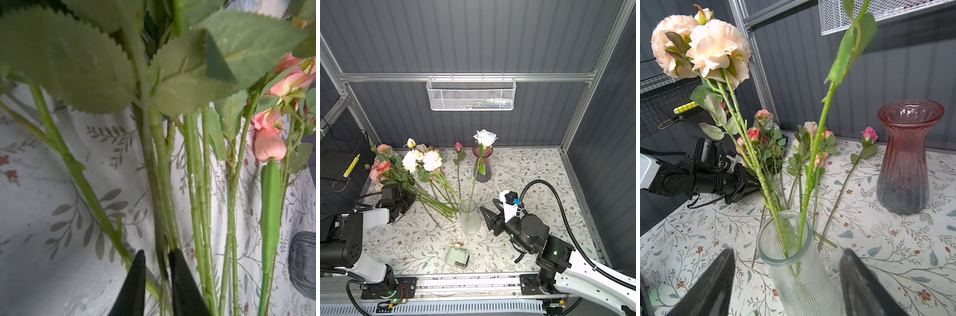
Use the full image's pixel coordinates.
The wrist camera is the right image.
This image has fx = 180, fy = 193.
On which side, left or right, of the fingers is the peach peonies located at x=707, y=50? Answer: Pretty sure it's left.
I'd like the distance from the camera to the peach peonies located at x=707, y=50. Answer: Maybe 8.6 inches.
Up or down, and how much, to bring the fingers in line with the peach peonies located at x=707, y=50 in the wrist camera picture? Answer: About 3.8 inches up.
